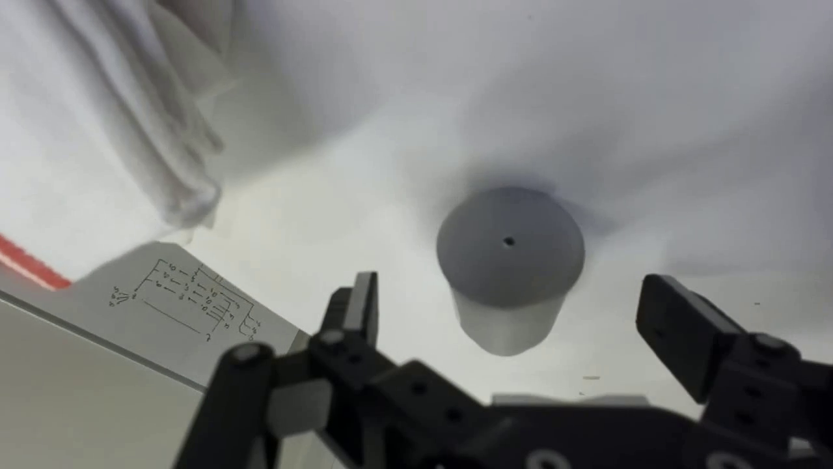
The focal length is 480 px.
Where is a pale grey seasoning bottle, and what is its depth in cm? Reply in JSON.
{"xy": [510, 274], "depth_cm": 14.6}
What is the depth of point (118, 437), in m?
1.186
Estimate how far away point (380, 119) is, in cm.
15.6
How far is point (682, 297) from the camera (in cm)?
13.8
